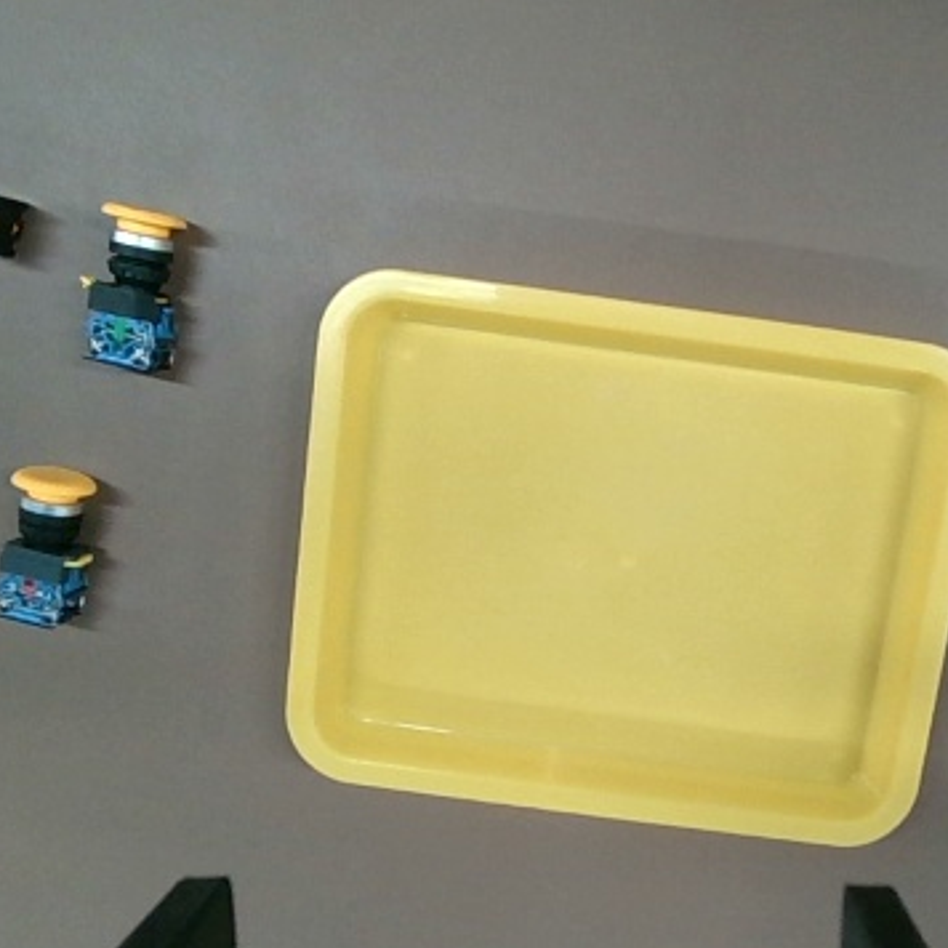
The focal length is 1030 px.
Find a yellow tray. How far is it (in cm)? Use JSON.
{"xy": [632, 549], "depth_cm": 54.8}
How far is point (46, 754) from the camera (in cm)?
56.9
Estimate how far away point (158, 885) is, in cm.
58.2
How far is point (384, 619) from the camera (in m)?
0.56
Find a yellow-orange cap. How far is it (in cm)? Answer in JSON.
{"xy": [65, 488], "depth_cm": 52.3}
